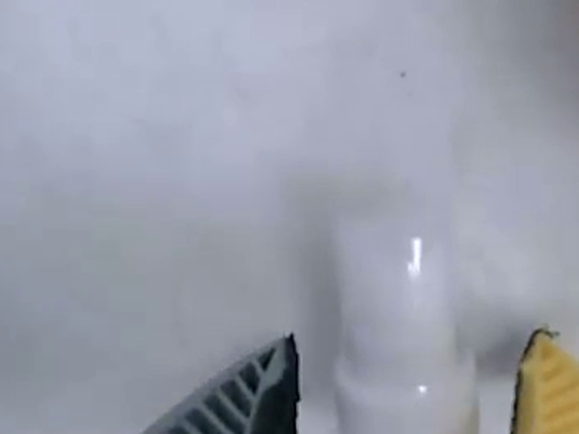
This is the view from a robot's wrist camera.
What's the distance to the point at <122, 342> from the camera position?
about 0.134 meters
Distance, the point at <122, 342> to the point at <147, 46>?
about 0.052 meters
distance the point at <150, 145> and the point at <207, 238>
about 0.018 meters
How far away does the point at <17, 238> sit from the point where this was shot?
about 0.129 meters
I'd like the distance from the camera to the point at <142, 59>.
about 0.117 meters
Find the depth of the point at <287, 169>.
about 0.119 meters
